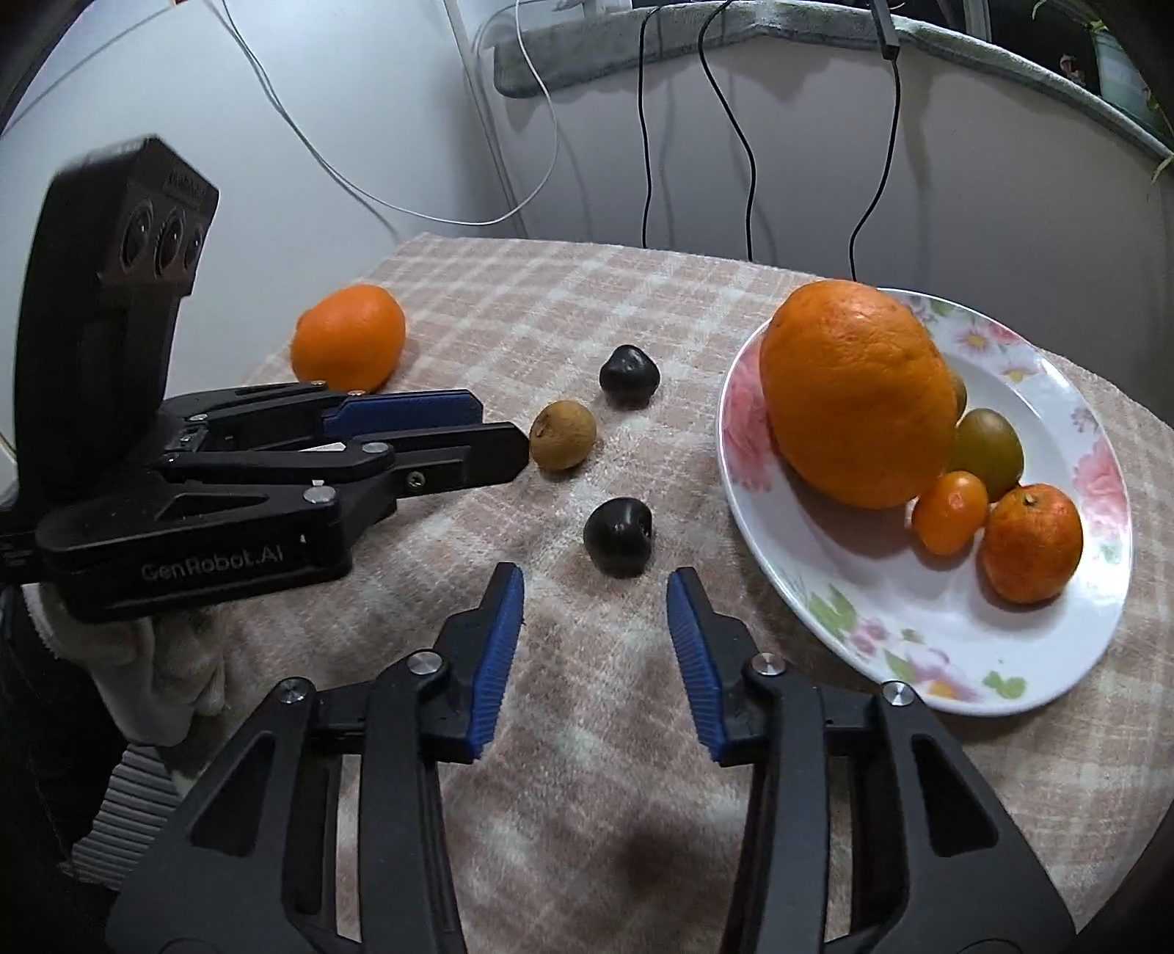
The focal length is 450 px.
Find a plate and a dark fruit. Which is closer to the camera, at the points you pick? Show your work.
Plate: at (915, 617), depth: about 10.4 cm
Dark fruit: at (617, 534), depth: about 14.1 cm
Compare the depths: 10.4 < 14.1
Closer to the camera: plate
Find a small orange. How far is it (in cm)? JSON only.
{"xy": [348, 343], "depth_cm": 21.9}
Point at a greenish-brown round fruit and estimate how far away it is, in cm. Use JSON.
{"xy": [972, 455], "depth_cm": 11.2}
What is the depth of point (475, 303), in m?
0.287
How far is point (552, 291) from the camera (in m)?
0.272
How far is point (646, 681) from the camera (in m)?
0.123
